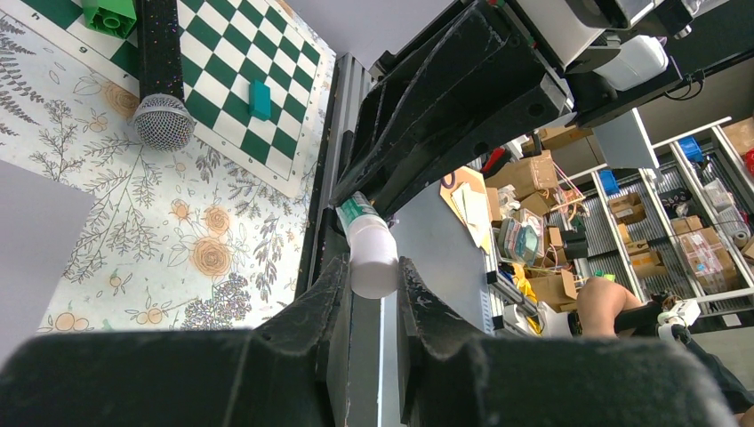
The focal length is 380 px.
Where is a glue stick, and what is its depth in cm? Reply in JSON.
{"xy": [370, 239], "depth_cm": 15.1}
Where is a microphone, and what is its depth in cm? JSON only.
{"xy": [164, 122], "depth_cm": 34.1}
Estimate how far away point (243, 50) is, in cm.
52.3
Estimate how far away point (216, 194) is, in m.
0.410
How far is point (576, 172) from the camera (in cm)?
421.4
